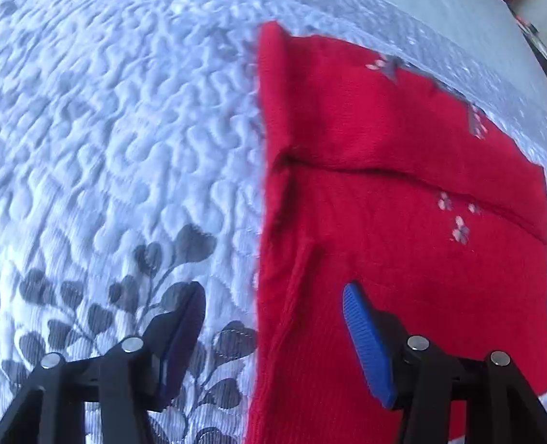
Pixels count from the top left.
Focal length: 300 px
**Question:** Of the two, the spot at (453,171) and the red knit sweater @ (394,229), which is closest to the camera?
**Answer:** red knit sweater @ (394,229)

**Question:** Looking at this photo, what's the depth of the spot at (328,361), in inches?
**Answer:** 6.7

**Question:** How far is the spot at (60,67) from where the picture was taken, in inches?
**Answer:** 7.6

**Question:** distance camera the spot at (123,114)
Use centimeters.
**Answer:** 20.5

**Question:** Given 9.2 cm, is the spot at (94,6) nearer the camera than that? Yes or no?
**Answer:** No.

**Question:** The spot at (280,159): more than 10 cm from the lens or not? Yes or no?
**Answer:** Yes.

